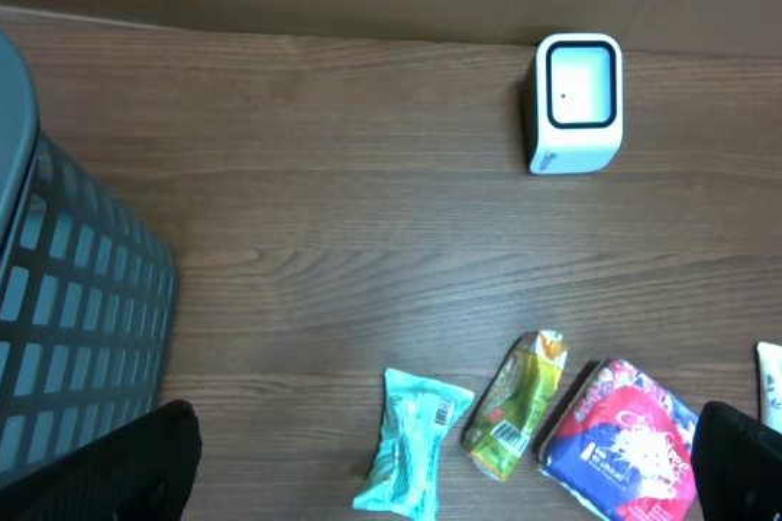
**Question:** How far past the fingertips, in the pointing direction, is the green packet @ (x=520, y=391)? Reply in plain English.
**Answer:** 25.8 centimeters along the approach axis.

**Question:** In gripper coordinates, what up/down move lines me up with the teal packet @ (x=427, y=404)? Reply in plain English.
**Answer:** Go 23.5 centimeters down.

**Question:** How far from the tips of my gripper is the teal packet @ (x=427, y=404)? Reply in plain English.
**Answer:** Around 35.0 centimeters, I'd say.

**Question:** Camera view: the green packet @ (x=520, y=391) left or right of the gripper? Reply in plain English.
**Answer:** My answer: right.

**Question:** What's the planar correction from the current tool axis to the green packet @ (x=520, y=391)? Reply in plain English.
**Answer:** Shift 7.3 centimeters right and 21.9 centimeters down.

